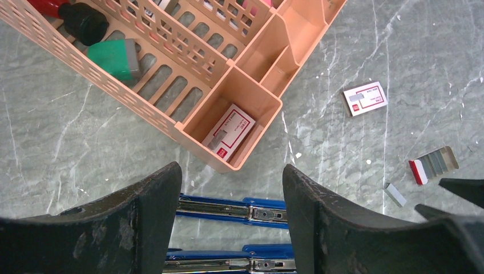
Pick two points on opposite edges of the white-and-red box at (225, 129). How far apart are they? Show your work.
True size ≈ 3.8 cm
Opposite edges: (217, 123), (241, 141)
Size in the image = √((241 - 217)² + (141 - 123)²) = 30 px
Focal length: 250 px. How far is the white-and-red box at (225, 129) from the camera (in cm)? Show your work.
Distance = focal length · true size / size in the image = 250 · 3.8 / 30 = 31.7 cm
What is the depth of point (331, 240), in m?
0.069
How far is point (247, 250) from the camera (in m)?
0.291
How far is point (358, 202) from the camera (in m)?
0.344
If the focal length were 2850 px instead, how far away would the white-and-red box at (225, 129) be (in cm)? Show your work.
Distance = focal length · true size / size in the image = 2850 · 3.8 / 30 = 361.0 cm
